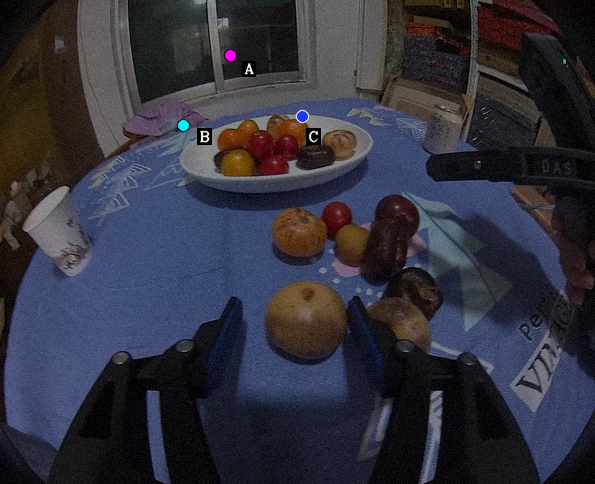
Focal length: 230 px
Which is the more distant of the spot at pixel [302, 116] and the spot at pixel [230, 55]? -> the spot at pixel [230, 55]
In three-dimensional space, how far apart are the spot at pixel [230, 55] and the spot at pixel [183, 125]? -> approx. 63.9 centimetres
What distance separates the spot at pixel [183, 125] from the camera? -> approx. 82.4 centimetres
